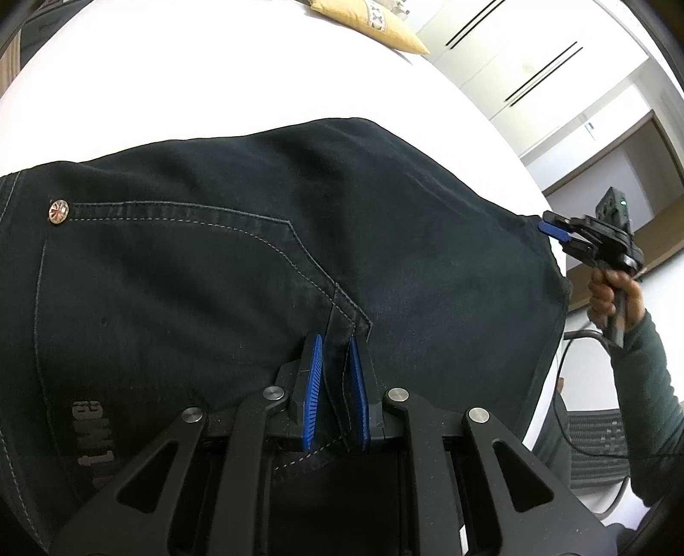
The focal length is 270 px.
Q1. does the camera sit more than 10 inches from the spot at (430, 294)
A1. no

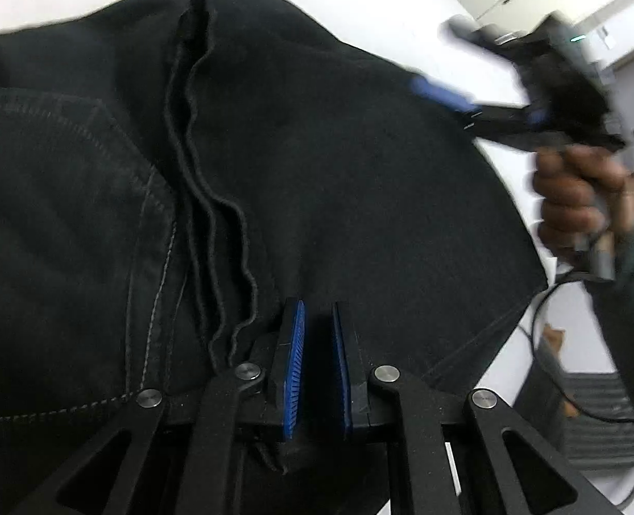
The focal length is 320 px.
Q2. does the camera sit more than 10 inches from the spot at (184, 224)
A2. no

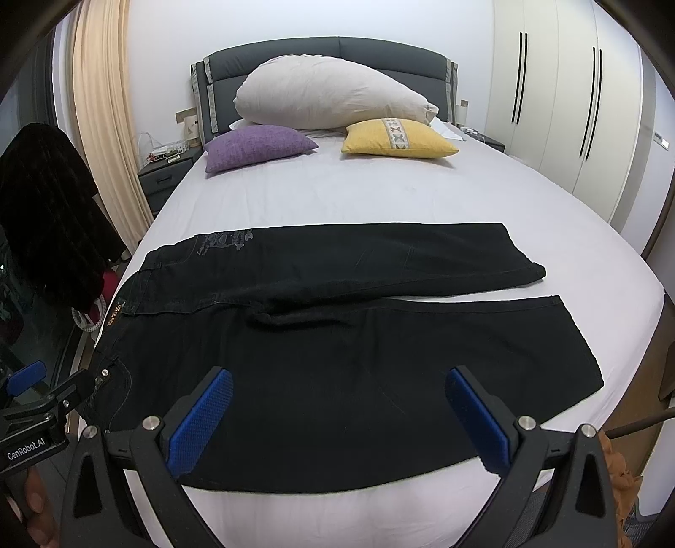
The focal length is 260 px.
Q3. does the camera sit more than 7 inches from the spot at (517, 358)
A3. yes

